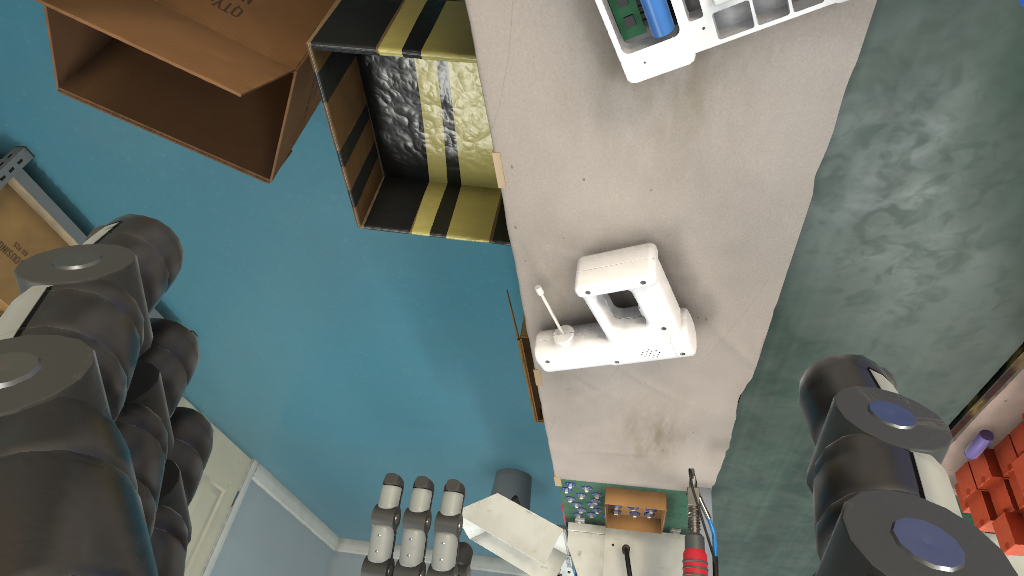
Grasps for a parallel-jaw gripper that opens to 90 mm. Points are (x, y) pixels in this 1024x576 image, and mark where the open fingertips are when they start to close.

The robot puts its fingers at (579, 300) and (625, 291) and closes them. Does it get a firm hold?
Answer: Yes

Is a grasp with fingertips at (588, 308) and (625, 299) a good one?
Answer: Yes

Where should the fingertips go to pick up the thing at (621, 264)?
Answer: [[581, 299], [625, 295]]

